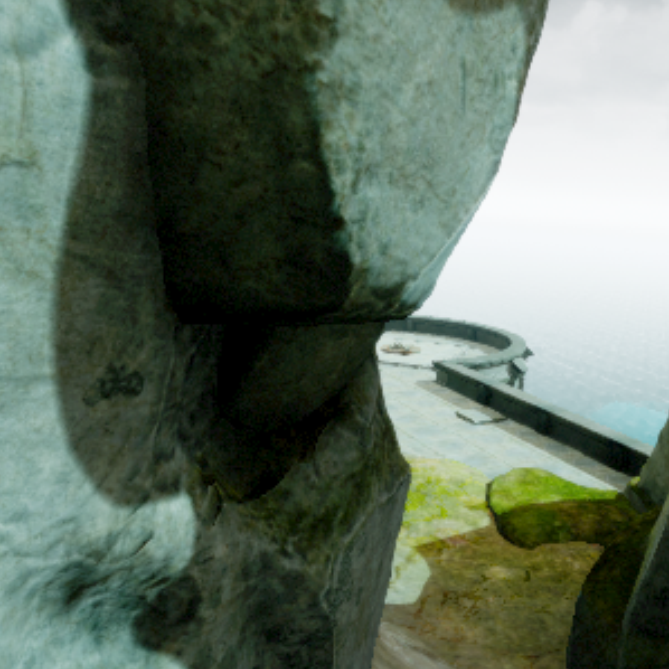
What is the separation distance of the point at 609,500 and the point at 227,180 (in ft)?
49.3

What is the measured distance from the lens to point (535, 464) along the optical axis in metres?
19.9

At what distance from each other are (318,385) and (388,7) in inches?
96.3

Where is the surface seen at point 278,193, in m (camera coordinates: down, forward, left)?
(-0.47, 2.78, 0.17)

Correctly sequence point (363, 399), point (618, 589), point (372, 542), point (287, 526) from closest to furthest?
point (287, 526), point (372, 542), point (363, 399), point (618, 589)

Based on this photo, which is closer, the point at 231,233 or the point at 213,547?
the point at 231,233

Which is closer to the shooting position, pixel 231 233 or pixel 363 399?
pixel 231 233

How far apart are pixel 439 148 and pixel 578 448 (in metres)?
19.8

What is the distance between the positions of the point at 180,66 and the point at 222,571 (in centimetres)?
237

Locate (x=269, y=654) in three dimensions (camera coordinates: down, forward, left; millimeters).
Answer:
(1995, 4352, 403)

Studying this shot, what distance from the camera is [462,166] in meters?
3.11

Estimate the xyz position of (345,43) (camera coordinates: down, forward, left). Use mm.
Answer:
(-932, 2619, -70)

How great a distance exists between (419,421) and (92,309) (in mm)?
21752

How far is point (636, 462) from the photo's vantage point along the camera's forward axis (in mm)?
18704

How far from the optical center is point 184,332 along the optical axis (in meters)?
3.26

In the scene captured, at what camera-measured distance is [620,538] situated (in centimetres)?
1036

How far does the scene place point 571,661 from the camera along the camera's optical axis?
9.27m

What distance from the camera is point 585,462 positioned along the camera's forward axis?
2003cm

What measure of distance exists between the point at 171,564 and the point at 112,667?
58 cm

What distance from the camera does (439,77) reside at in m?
2.90

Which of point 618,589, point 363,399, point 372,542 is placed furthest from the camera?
point 618,589

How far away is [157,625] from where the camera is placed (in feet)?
11.9

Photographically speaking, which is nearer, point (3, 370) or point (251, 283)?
point (3, 370)
